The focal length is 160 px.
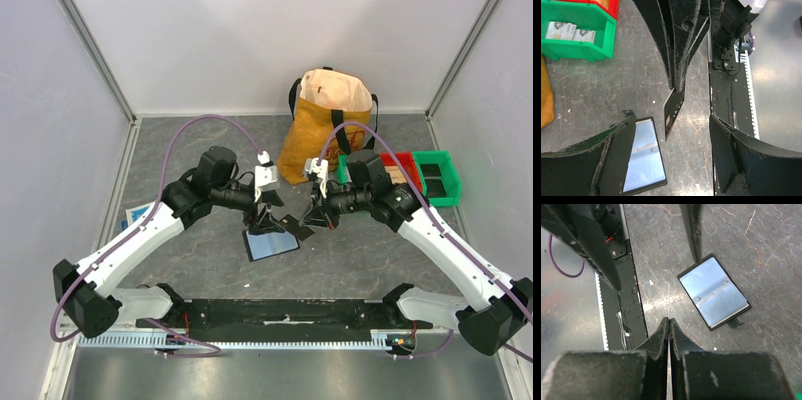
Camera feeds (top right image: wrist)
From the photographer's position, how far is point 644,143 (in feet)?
1.22

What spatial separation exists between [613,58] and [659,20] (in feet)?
1.18

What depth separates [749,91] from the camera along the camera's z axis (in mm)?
458

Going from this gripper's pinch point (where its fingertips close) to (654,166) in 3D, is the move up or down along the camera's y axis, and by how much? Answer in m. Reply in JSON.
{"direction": "down", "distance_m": 0.134}

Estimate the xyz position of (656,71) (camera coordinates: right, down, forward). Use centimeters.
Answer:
(-4.8, -7.4, 44.2)

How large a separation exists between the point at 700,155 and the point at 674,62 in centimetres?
30.4

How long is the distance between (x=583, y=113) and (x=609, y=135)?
340mm

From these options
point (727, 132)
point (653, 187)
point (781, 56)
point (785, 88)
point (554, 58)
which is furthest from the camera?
point (781, 56)

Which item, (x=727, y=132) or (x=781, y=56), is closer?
(x=727, y=132)

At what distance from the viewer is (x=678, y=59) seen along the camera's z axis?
0.467 feet

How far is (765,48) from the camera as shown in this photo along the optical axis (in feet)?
1.70

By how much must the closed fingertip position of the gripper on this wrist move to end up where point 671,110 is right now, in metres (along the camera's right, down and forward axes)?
(-0.001, -0.007, 0.028)

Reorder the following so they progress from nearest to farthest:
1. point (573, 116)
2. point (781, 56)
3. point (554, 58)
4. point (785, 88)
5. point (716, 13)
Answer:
point (716, 13) → point (573, 116) → point (554, 58) → point (785, 88) → point (781, 56)

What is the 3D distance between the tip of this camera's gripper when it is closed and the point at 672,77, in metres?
0.04

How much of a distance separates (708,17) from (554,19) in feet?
1.50

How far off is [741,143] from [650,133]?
1.047 feet

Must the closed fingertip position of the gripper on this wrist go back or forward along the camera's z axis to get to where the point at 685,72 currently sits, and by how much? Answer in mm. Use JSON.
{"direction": "forward", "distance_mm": 19}

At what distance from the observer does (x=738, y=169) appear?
7.9 cm

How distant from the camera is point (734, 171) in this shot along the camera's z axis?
8.3 centimetres

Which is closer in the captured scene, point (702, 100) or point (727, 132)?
point (727, 132)

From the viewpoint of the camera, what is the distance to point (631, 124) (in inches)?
5.09

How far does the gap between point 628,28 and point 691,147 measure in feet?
1.26

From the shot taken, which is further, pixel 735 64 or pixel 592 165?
pixel 735 64

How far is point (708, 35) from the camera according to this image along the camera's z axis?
50.3 centimetres

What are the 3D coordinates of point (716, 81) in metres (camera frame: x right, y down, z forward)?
(0.120, -0.047, 0.455)

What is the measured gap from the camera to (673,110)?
17.9cm

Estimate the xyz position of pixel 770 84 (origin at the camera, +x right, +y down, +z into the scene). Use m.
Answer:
(0.291, -0.043, 0.476)
